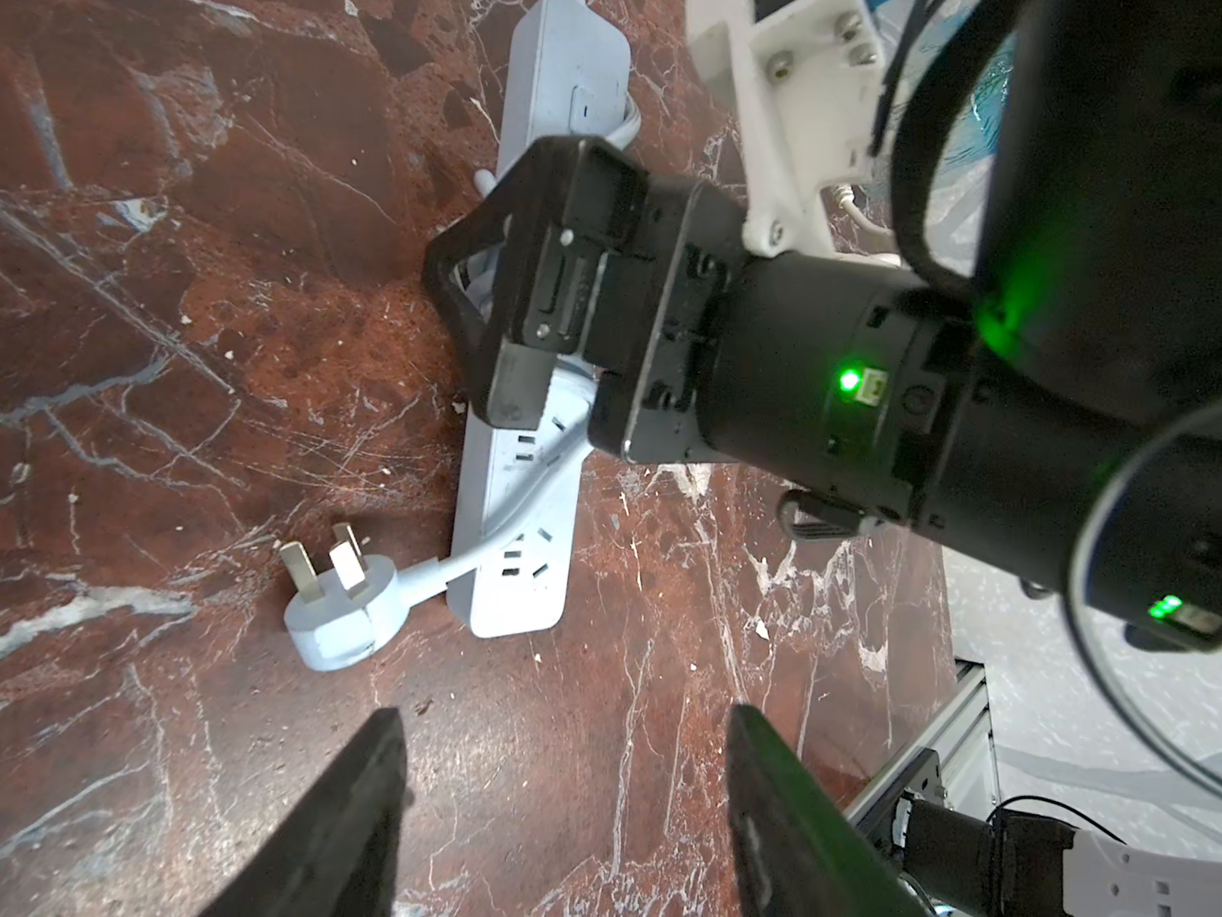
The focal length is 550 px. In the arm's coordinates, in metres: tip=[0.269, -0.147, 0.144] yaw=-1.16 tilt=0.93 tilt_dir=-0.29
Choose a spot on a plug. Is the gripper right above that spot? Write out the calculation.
Plug: at (342, 609)
Going straight down, the gripper lands at: (342, 645)
Gap right in the image ≈ -0.001 m
Gap up in the image ≈ 0.010 m
Image right, in the arm's axes = (cos(yaw), sin(yaw)) = (cos(-1.16), sin(-1.16)) = (0.399, -0.917)
Image up, in the arm's axes = (-sin(yaw), cos(yaw)) = (0.917, 0.399)
Move = gap right × image right + gap up × image up = -0.001 × (0.399, -0.917) + 0.010 × (0.917, 0.399) = (0.009, 0.005) m
Goal = tip + move = (0.269, -0.147) + (0.009, 0.005) = (0.278, -0.142) m
Length of the move = √(0.009² + 0.005²) = 0.010 m
Lined up (within 0.02 m)? 0.010 < 0.02, so yes
